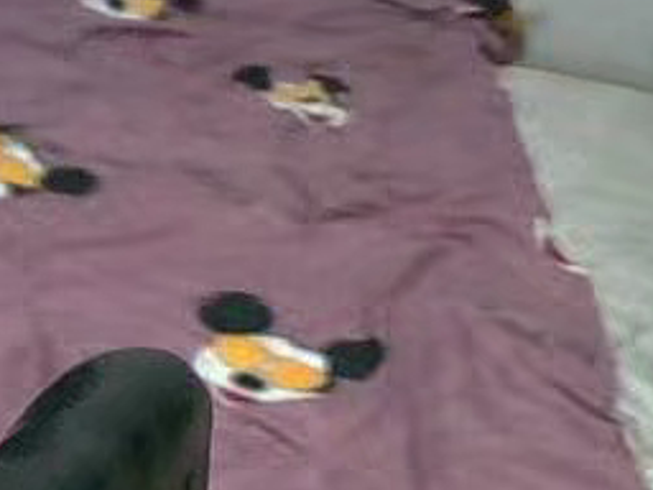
closest to cam between pixel x=258, y=470 and pixel x=358, y=195? Going with pixel x=258, y=470.
Is pixel x=179, y=330 more than 100 centimetres from where the picture was taken? Yes or no? No.
Kindly provide the distance between pixel x=241, y=210 and pixel x=636, y=338. Answer in cm. 35.4 centimetres
Can you tell if pixel x=197, y=80 is closer to the camera than pixel x=636, y=338? Yes or no? No.
Let me check the distance from pixel x=179, y=330 to pixel x=258, y=470. Answer in cm. About 15.4 centimetres, straight-line.
